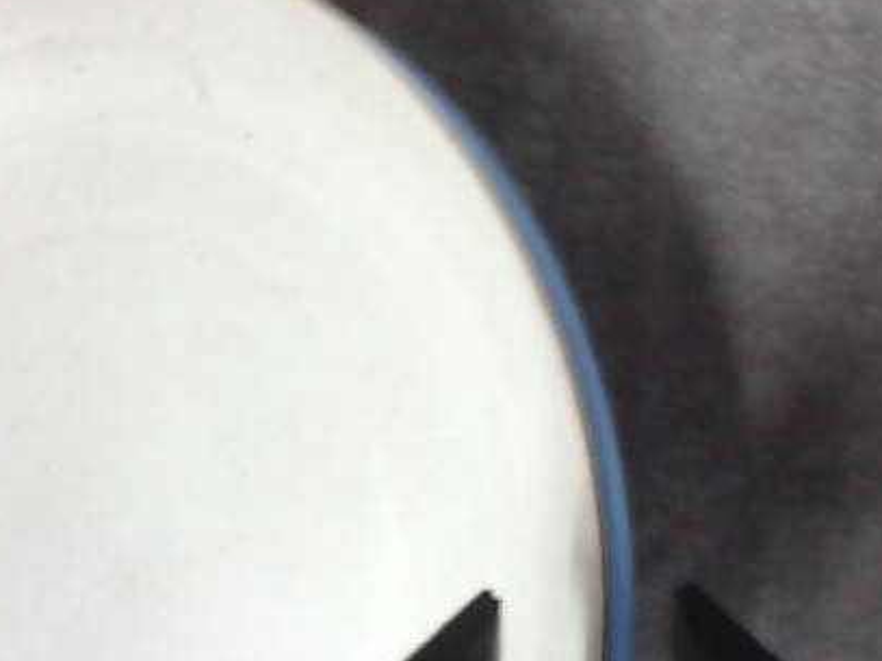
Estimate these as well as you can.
up-down alignment to the white plate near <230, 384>, tool frame = Up by 1.3 cm
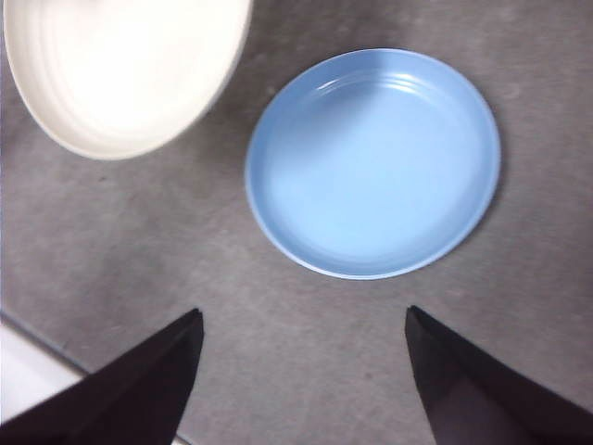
up-down alignment to the white plate near <114, 74>, tool frame = Up by 6.0 cm
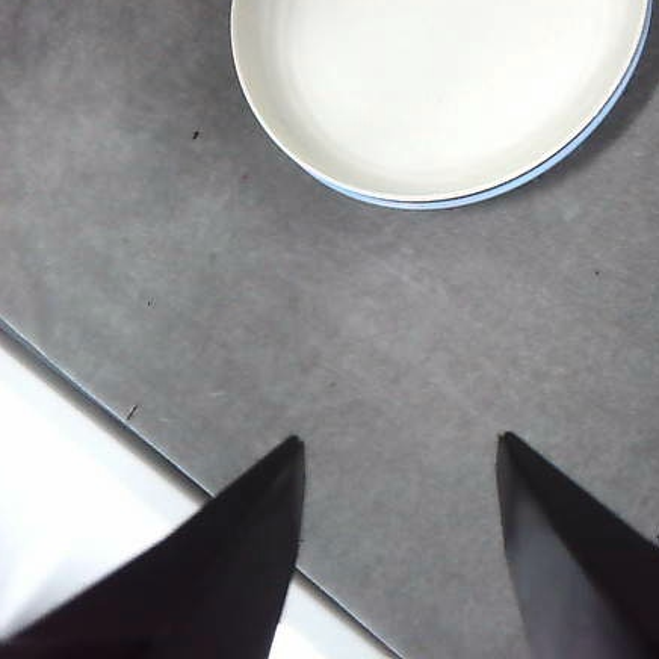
up-down alignment to the white plate near <420, 68>, tool frame = Up by 5.3 cm
